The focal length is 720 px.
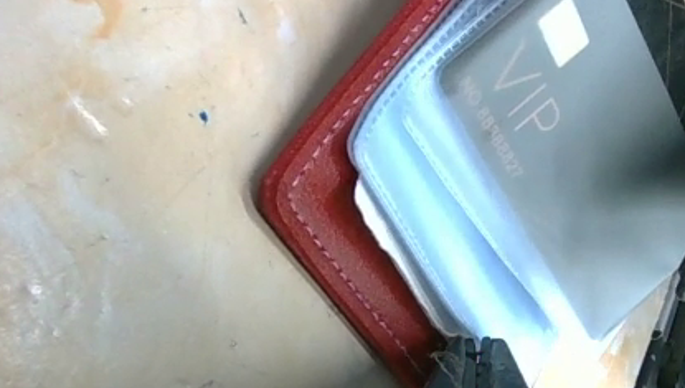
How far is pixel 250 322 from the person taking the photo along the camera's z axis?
0.352 ft

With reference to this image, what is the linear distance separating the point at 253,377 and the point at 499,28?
74 millimetres

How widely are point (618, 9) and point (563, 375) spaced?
11.9 cm

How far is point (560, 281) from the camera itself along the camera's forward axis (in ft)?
0.501

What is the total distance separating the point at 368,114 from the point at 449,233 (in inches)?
1.19

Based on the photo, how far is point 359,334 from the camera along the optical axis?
0.128 meters

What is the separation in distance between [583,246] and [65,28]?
110 mm

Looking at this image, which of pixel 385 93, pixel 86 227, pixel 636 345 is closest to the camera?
pixel 86 227

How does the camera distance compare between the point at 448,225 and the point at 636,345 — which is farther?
the point at 636,345

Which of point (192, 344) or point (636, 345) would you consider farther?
point (636, 345)

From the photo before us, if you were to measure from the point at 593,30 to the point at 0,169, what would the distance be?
4.12 inches

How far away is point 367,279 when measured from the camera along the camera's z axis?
4.90 inches

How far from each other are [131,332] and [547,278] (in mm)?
92

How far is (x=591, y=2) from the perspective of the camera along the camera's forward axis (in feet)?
0.442

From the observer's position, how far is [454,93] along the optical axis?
0.129 meters

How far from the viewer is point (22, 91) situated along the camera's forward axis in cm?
8.3

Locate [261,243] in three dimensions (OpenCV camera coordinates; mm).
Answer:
(-11, 8, 110)

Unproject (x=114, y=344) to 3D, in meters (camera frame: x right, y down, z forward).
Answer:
(-0.027, 0.018, 0.090)

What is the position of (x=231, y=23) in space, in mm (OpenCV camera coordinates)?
(-15, -24, 107)

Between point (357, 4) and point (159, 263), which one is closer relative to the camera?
point (159, 263)

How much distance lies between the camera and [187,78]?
101 millimetres

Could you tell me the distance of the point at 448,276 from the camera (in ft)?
0.444

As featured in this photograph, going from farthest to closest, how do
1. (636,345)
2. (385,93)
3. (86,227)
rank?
(636,345) > (385,93) > (86,227)
